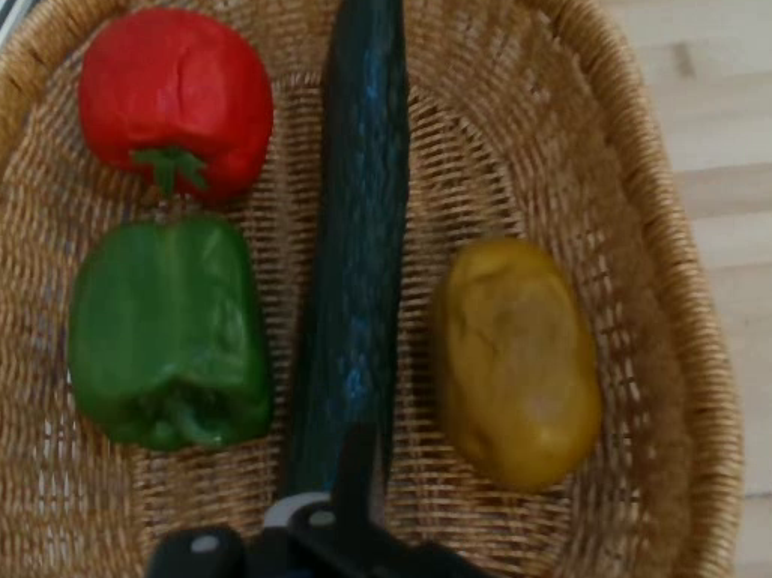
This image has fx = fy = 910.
What is the distance between the camera and the yellow-brown potato?

around 30.8 cm

Figure out the length of the yellow-brown potato.

around 9.1 cm

Tell me how wide the red pepper seen at (176, 93) is.

around 7.8 cm

Which is at a greater distance from the camera, the basket or the red pepper seen at (176, 93)?

the red pepper

Width across the green pepper seen at (167, 337), please.

around 6.5 cm

Measure the width of the yellow-brown potato from the image.

around 5.8 cm

